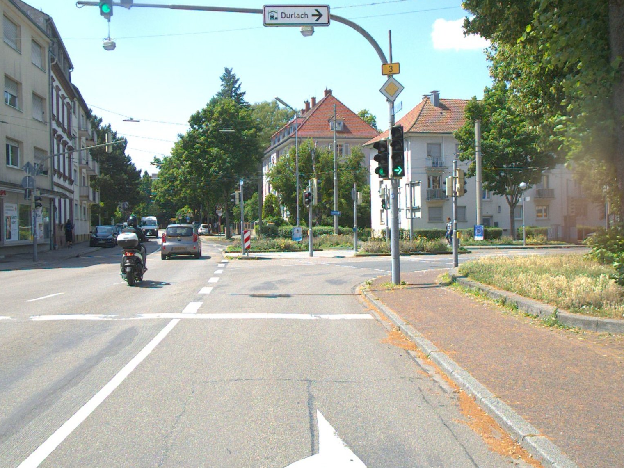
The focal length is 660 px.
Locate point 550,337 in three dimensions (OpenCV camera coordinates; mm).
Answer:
(2874, 1190, 8036)

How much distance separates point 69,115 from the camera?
5112cm

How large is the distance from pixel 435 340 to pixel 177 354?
312 cm

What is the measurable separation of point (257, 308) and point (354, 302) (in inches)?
80.4

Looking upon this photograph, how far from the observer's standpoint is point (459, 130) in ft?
179

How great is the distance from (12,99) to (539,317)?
33.3 meters

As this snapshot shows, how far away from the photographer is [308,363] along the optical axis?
7227mm

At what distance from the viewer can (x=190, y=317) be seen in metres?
10.5

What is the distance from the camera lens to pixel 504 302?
11.0m

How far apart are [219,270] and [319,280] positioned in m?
4.63

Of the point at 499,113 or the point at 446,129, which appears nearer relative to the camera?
the point at 499,113

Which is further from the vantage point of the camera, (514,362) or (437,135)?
(437,135)

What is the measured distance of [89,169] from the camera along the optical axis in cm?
6378

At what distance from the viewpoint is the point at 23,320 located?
33.9ft

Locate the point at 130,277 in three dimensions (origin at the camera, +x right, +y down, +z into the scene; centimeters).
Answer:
(-427, 98, 1555)

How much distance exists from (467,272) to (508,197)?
41.0 m

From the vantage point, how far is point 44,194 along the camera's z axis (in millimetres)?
34496

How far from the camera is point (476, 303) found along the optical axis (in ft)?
36.9

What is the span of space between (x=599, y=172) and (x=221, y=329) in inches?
238

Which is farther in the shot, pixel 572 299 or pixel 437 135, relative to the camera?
pixel 437 135

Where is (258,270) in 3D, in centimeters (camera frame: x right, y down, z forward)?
(-166, 109, 2066)

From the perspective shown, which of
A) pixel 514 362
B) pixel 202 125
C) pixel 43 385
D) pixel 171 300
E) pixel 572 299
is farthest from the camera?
pixel 202 125

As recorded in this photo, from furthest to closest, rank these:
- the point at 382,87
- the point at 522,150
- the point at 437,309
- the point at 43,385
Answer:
1. the point at 522,150
2. the point at 382,87
3. the point at 437,309
4. the point at 43,385
